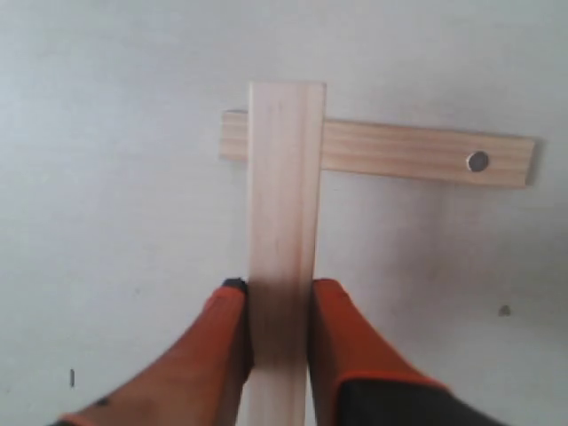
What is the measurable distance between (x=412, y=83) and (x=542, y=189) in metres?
0.06

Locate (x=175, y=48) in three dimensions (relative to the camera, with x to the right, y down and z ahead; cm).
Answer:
(-3.7, -5.1, 15.2)

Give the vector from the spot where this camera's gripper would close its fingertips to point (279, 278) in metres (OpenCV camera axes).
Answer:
(0.000, -0.013, -0.021)

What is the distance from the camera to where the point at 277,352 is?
3.96 inches

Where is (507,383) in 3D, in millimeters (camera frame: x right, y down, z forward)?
(89, 75, 176)

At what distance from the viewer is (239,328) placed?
0.09m

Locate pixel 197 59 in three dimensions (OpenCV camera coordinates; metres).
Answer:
(-0.030, -0.047, 0.152)

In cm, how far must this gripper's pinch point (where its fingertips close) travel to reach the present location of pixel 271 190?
4.2

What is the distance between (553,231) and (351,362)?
0.12 meters

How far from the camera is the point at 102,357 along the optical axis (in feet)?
0.61

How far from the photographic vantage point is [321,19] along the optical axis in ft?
0.48

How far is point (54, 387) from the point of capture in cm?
19.0

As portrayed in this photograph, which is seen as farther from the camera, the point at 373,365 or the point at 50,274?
the point at 50,274

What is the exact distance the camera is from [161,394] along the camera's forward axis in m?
0.06

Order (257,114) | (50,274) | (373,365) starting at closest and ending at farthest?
(373,365) < (257,114) < (50,274)

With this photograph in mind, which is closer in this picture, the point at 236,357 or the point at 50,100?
the point at 236,357

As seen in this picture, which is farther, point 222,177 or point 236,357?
point 222,177

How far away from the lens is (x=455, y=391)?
0.18 meters

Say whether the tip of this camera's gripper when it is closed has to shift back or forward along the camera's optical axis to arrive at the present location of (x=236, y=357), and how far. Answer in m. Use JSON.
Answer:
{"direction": "back", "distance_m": 0.042}

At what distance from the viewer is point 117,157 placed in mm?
162

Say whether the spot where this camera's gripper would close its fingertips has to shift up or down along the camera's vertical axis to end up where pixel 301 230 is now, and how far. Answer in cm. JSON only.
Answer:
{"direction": "up", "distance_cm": 2.4}

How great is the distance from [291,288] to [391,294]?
0.08 meters

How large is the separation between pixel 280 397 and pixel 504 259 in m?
0.10

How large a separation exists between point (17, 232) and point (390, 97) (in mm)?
150

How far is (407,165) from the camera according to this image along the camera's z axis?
0.511 ft

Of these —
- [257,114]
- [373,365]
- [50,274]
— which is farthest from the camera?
[50,274]

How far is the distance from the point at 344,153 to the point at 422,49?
1.67 inches
